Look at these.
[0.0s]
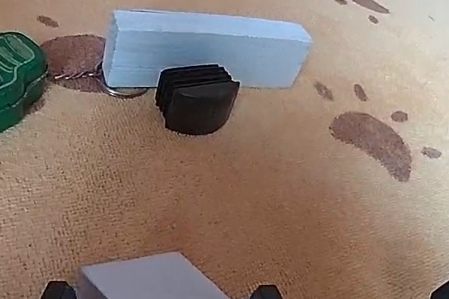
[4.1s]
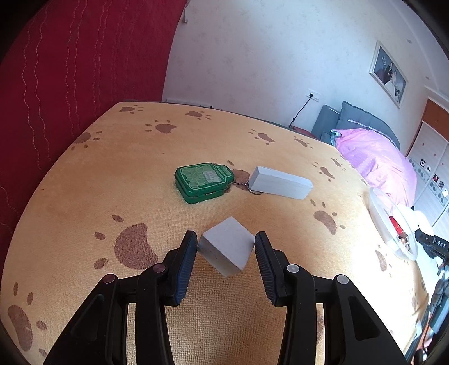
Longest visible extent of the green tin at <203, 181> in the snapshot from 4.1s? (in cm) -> I'd put the green tin at <203, 181> in the snapshot from 4.1s at 6.7 cm.
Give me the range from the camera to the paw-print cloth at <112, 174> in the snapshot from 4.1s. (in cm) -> I'd estimate 17.4 cm.
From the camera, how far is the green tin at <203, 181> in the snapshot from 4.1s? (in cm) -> I'd say 18.1 cm.
